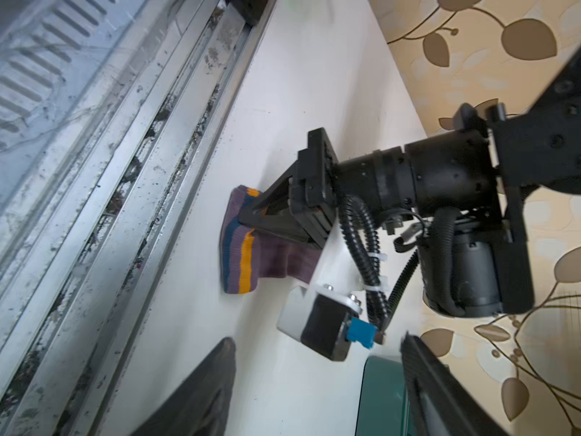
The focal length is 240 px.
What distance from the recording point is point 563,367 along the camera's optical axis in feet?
1.543

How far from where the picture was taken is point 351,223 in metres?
0.164

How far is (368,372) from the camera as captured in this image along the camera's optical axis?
0.425 metres

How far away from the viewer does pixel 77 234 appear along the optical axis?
18.2cm

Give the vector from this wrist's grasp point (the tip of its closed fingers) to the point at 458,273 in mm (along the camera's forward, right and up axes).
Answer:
(59, 103, 13)

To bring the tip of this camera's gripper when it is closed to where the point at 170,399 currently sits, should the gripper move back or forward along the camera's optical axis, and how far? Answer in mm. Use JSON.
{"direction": "back", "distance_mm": 28}

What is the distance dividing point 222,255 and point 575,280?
30.78 inches

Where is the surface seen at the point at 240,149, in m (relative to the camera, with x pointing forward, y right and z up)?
(0.272, -0.052, 0.070)

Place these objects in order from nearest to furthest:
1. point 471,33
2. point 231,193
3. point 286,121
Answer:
point 231,193, point 286,121, point 471,33

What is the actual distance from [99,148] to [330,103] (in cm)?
31.3

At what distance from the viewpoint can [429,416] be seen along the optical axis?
0.079 metres

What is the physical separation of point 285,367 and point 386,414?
0.211 m

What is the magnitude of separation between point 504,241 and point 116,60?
29.7 cm

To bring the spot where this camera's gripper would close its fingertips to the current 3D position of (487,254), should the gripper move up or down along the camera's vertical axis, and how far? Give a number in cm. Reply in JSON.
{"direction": "up", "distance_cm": 2.6}

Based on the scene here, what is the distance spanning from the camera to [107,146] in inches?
7.57

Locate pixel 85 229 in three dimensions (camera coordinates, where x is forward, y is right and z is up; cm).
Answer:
(18.4, -13.7, -0.7)

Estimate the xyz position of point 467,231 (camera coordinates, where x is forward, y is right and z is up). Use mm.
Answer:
(151, 120, -9)

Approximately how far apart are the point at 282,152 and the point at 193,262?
16.1 centimetres

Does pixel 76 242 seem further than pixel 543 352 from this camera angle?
No

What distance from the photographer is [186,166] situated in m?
0.232

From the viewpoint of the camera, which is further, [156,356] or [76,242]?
[156,356]

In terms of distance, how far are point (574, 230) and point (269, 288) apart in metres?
0.767

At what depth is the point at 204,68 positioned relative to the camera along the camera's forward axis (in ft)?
0.805

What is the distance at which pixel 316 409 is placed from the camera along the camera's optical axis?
342mm

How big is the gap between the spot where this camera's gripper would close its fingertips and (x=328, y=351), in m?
0.058

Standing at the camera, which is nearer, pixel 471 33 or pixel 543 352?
pixel 543 352

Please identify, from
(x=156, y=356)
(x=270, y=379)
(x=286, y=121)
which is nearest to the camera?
(x=156, y=356)
